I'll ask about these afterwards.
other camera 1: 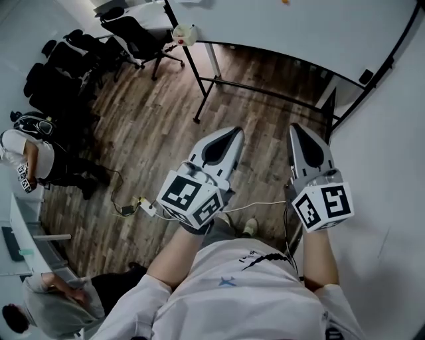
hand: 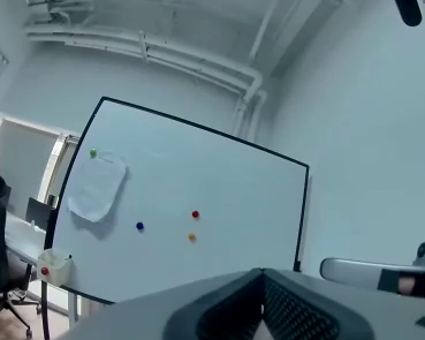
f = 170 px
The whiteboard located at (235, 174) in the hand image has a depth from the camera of 85.9 centimetres.
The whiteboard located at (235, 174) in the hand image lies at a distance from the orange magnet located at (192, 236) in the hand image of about 35.9 centimetres.
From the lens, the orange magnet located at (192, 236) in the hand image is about 75.0 centimetres away.
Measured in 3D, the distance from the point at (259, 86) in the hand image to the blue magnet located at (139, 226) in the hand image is 174.7 centimetres.
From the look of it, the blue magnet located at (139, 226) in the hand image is 72.9 centimetres from the camera.
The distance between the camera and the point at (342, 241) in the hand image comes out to 59.8 centimetres.
